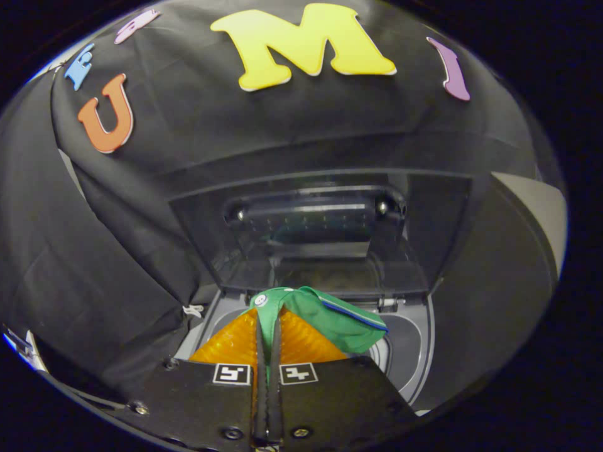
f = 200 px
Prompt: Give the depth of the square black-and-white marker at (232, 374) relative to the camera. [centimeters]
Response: 5.6 centimeters, roughly.

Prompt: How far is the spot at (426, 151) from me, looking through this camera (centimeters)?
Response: Looks like 45.2 centimeters.

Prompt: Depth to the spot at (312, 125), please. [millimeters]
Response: It's 422 millimeters away.

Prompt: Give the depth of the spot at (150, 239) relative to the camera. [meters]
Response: Around 0.688 meters.

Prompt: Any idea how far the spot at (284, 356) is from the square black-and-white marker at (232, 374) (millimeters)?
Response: My estimate is 32 millimeters.

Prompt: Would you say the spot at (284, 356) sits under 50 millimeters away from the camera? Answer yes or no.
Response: no

